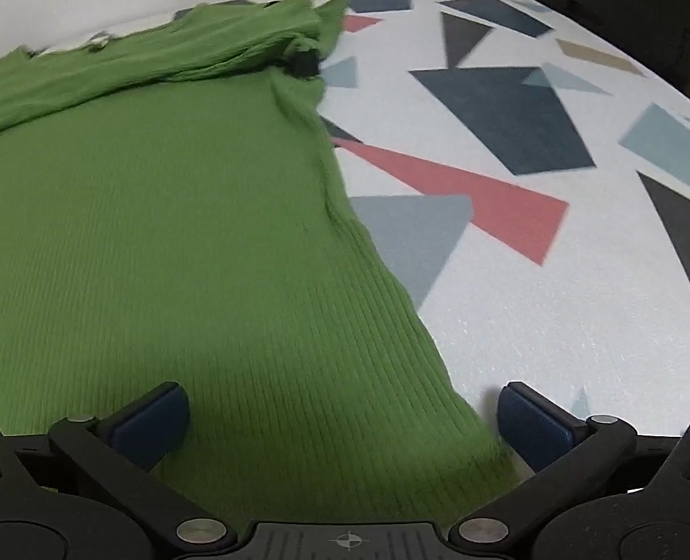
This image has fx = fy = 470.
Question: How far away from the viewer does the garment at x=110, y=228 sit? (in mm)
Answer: about 217 millimeters

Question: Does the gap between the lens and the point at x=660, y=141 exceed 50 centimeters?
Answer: no

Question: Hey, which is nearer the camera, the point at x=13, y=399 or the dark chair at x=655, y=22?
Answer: the point at x=13, y=399

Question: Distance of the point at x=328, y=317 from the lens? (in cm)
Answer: about 17.9 centimeters

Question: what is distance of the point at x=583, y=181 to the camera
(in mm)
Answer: about 246 millimeters

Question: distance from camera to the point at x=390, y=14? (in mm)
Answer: about 436 millimeters

